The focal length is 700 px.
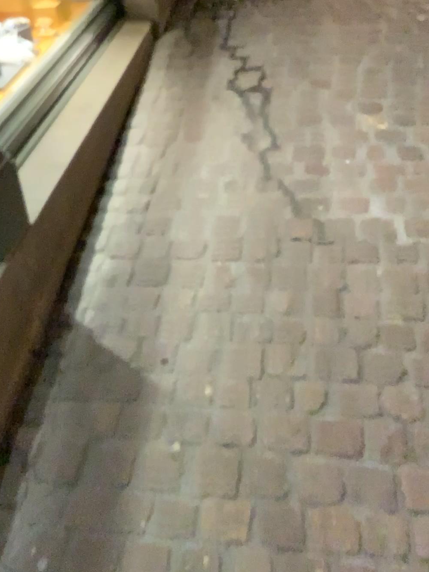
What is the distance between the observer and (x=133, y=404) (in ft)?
5.17

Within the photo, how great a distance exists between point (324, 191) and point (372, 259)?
0.35m

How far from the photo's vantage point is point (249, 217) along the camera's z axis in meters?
2.08

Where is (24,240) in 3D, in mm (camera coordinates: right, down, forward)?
(-452, -109, 1637)

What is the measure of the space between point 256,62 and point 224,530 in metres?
2.09

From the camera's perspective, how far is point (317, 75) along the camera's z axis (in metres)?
2.76

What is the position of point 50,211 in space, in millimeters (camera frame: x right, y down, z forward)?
(-437, -199, 1832)

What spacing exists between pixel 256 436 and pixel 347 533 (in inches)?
10.6

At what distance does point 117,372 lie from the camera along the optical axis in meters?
1.65

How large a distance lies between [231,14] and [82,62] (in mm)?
1006

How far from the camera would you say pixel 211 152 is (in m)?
2.37

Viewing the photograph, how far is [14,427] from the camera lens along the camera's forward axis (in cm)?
155

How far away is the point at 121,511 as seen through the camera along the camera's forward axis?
4.53 ft

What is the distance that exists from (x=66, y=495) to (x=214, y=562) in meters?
0.33

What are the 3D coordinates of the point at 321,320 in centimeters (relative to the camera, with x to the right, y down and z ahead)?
(26, 8, 173)

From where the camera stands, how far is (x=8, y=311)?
5.15ft

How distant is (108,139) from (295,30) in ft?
3.93

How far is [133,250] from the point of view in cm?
200
